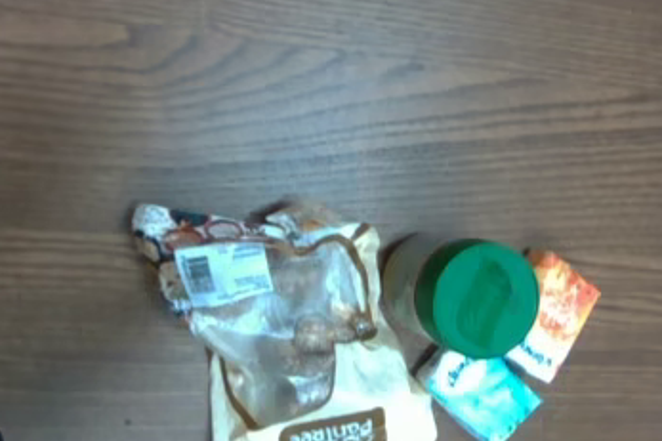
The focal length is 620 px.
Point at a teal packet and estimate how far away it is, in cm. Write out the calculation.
Location: (475, 388)
Edge pixels: (452, 416), (504, 363)
Span in pixels = √((504 - 452)² + (416 - 363)²) = 74 px
Real span ≈ 4.9 cm
Depth = focal length · real span / span in pixels = 620 · 4.9 / 74 = 41.1 cm
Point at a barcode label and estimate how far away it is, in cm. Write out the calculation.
Location: (222, 268)
Edge pixels: (183, 280), (265, 264)
Span in pixels = √((265 - 183)² + (280 - 264)²) = 84 px
Real span ≈ 4.7 cm
Depth = focal length · real span / span in pixels = 620 · 4.7 / 84 = 34.7 cm
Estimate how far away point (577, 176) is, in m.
0.444
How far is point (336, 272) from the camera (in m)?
0.374
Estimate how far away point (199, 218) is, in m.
0.346
